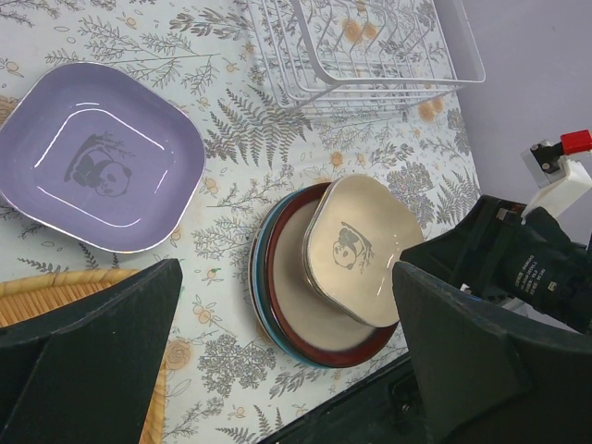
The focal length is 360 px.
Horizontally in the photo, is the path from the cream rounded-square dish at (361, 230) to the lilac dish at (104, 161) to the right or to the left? left
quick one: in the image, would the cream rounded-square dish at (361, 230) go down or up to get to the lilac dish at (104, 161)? up
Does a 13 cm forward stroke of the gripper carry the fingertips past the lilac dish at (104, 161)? nope
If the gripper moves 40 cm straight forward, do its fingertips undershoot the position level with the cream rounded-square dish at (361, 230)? nope
